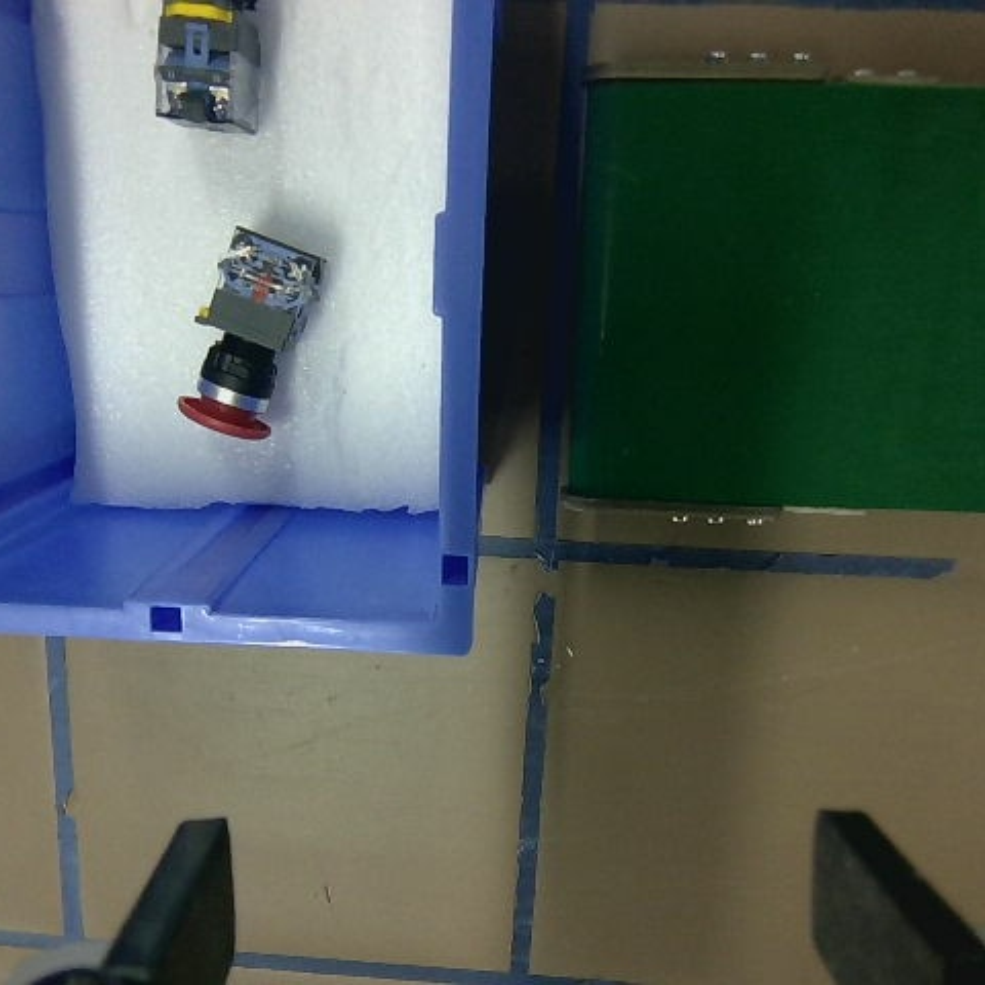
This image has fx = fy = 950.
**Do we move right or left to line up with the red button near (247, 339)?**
Easy: left.

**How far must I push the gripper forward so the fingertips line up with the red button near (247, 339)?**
I'd say 217 mm.

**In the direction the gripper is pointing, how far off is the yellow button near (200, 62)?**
Roughly 201 mm.

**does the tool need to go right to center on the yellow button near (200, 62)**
No

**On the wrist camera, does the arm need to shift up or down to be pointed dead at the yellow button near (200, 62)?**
Should be up.

